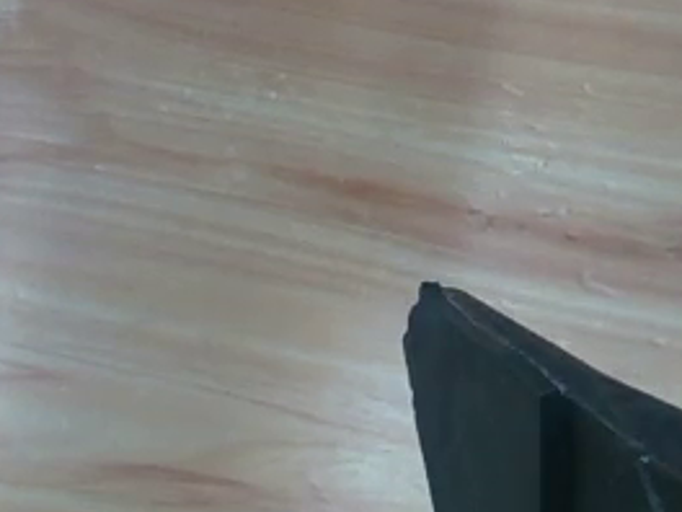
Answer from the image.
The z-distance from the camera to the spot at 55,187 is 32 centimeters.
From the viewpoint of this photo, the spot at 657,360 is 33 centimeters away.
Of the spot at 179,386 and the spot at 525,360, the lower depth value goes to the spot at 525,360.
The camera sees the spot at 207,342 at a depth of 33 centimeters.
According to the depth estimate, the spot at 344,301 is 32 centimeters from the camera.
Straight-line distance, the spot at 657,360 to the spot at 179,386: 13 centimeters.
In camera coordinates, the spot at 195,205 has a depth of 32 centimeters.
